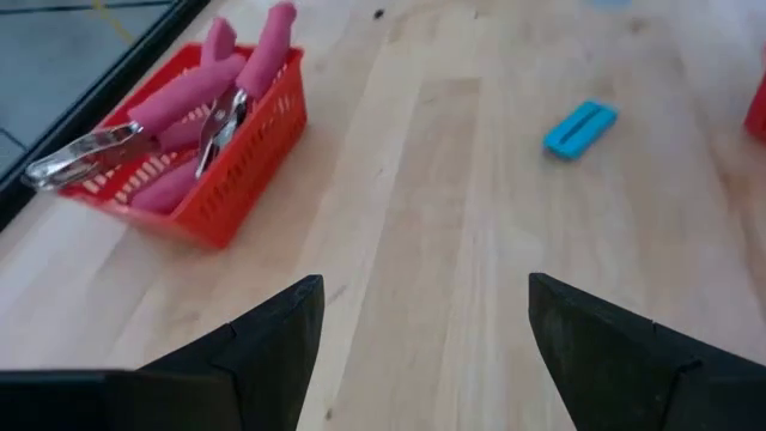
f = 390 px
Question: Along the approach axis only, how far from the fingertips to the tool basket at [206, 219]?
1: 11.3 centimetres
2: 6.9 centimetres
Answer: 1

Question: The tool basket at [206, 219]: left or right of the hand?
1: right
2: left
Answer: 2

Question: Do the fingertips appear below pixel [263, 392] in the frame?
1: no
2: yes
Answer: 1

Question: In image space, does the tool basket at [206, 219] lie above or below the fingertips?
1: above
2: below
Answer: 1

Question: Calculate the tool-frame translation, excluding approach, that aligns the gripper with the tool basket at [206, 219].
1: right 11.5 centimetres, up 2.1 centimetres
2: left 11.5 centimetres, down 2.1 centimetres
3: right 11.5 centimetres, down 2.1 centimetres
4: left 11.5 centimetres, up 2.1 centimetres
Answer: 2

